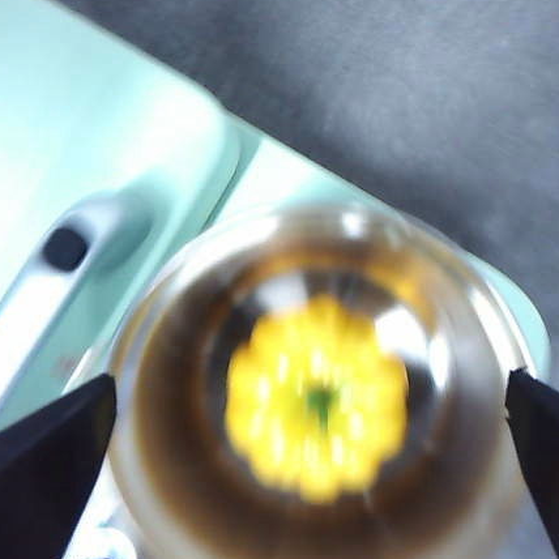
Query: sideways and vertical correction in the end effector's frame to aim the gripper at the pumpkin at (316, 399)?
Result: 0.1 inches to the right / 2.7 inches down
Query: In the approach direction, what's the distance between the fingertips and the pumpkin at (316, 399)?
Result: 3.7 inches
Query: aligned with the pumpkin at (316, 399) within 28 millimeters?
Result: No
